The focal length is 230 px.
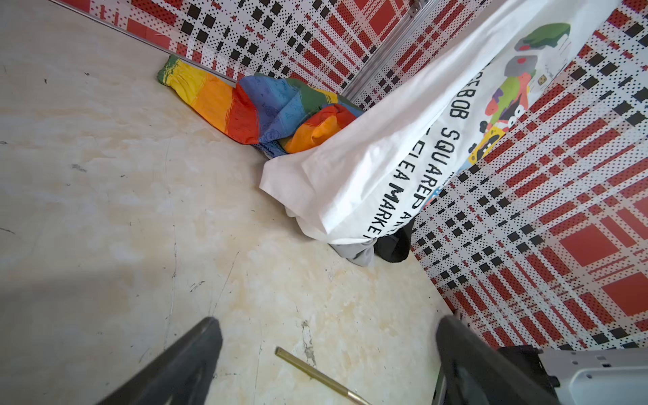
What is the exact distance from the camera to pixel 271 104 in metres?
0.446

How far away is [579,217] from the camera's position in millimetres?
529

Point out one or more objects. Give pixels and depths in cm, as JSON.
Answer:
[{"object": "rainbow-striped cloth", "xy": [252, 108], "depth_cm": 46.9}]

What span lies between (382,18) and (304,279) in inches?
28.15

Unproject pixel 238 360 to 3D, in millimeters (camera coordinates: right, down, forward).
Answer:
(-85, 141, 214)

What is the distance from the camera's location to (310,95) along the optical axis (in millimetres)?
447

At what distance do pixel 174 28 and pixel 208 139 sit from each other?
27.7cm

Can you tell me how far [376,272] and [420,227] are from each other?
31.8 centimetres

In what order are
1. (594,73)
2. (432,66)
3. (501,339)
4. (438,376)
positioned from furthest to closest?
(501,339) → (594,73) → (438,376) → (432,66)

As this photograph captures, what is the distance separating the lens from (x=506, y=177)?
23.61 inches

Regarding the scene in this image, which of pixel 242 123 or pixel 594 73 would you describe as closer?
pixel 242 123

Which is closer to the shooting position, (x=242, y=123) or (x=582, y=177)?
(x=242, y=123)

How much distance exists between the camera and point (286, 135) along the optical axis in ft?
1.340

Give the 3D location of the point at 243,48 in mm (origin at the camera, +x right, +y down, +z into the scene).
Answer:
(-207, -344, 550)

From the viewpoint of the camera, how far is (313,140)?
35.6 cm

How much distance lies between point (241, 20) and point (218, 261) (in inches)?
19.84

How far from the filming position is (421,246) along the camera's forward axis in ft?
2.379

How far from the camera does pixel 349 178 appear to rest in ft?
0.870
